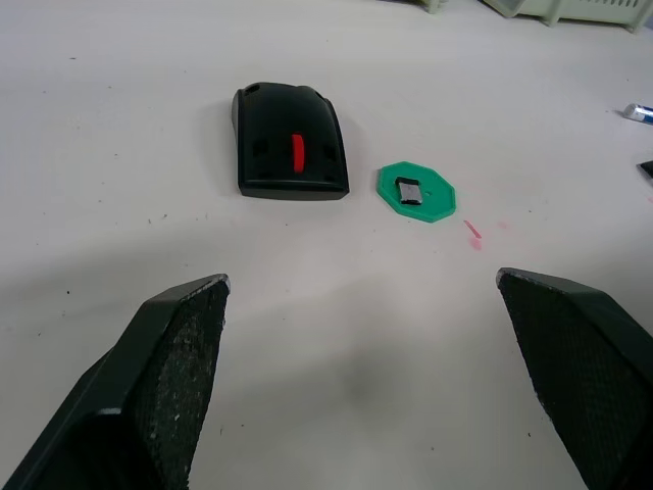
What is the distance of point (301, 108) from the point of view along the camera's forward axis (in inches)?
8.69

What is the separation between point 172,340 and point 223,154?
150 mm

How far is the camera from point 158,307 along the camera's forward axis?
73mm

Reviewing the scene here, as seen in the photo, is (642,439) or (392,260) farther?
(392,260)

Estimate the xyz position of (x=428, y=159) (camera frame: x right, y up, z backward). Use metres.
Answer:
(0.062, 0.050, -0.242)

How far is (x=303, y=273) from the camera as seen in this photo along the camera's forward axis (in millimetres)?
166

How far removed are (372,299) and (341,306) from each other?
0.048 ft

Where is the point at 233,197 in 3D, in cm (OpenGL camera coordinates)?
(-4.2, 2.1, -18.5)

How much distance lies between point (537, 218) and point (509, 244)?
0.036 metres

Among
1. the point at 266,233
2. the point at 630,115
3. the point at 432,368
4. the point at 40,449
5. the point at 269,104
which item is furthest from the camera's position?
the point at 630,115

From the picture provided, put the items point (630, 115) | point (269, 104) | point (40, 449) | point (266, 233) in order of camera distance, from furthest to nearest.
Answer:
point (630, 115) > point (269, 104) > point (266, 233) > point (40, 449)

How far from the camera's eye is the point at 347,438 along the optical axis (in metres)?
0.126

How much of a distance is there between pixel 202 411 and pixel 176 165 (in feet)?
0.452

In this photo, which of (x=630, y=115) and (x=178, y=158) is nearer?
(x=178, y=158)

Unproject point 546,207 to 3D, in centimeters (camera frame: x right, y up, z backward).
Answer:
(13.3, 2.1, -23.9)

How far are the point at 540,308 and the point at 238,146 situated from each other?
0.521 ft

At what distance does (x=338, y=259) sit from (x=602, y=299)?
0.364 ft

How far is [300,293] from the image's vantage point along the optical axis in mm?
159

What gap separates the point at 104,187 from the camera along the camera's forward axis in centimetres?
17.2

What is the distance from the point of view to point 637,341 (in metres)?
0.064

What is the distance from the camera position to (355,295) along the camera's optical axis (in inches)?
6.48

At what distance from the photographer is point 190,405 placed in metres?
0.074

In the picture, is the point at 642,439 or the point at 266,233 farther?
the point at 266,233
